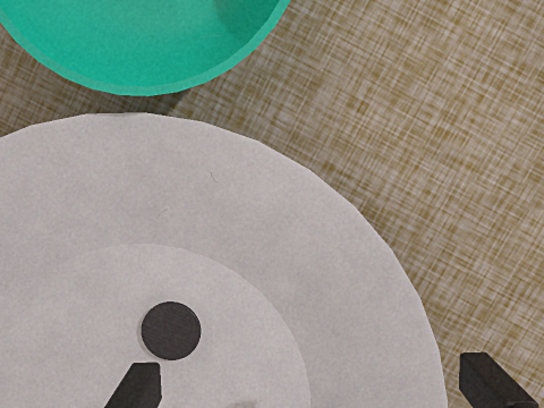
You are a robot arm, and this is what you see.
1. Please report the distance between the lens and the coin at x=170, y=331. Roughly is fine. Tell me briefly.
About 20 cm from the camera.
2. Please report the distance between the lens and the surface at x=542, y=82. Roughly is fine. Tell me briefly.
About 19 cm from the camera.
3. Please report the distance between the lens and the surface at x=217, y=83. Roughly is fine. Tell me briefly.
About 20 cm from the camera.
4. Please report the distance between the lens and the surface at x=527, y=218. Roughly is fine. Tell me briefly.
About 20 cm from the camera.
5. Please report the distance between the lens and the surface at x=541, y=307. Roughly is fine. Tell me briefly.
About 20 cm from the camera.
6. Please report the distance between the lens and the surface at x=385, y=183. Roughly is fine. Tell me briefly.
About 20 cm from the camera.
